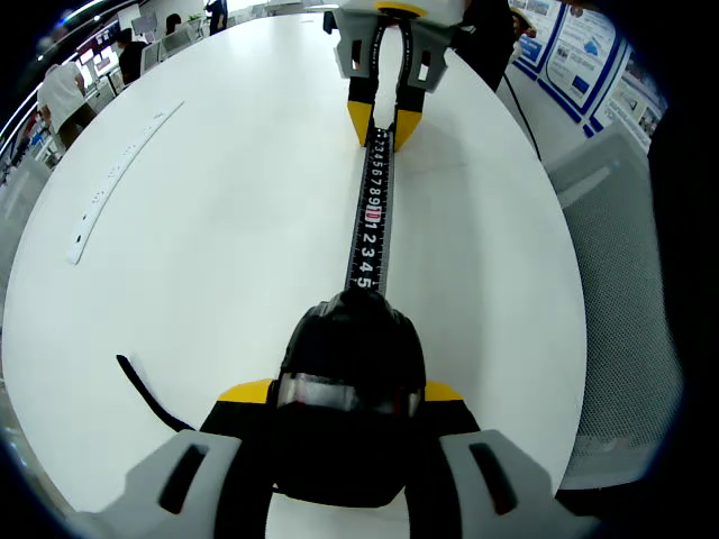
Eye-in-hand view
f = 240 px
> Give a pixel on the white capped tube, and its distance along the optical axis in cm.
This image doesn't seem to have a white capped tube in it.
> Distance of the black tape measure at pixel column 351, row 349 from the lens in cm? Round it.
7 centimeters
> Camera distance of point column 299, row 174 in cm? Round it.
18 centimeters
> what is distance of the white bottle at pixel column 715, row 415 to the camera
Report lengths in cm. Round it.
I can't see the white bottle here.
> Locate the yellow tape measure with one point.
There isn't a yellow tape measure in this view.
